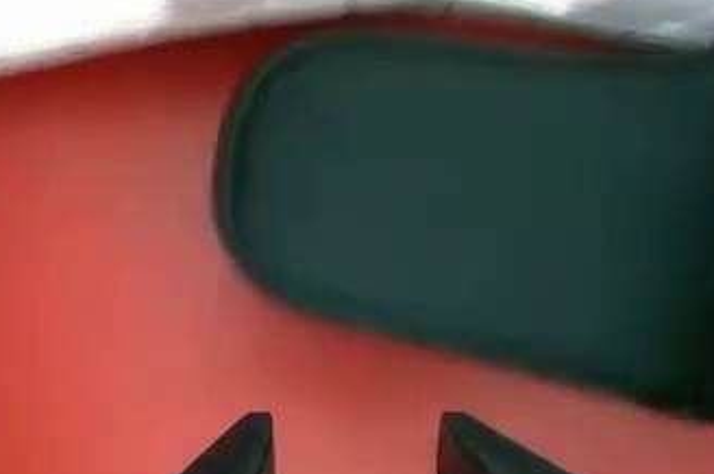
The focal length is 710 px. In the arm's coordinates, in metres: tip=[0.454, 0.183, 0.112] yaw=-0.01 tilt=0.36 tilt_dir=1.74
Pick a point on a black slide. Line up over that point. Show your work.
Black slide: pixel (573, 220)
Spot straight below the gripper: (352, 383)
Offset right in the image ≈ 0.056 m
Offset up in the image ≈ 0.043 m
Image right, in the arm's axes = (cos(yaw), sin(yaw)) = (cos(-0.01), sin(-0.01)) = (1.000, -0.010)
Image up, in the arm's axes = (-sin(yaw), cos(yaw)) = (0.010, 1.000)
Move = offset right · image right + offset up · image up = 0.056 · (1.000, -0.010) + 0.043 · (0.010, 1.000) = (0.056, 0.042) m
New position = tip + move = (0.454, 0.183) + (0.056, 0.042) = (0.510, 0.225) m
Length of the move = √(0.056² + 0.042²) = 0.070 m
Lined up before the move (within 0.02 m)? 0.070 ≥ 0.02, so no
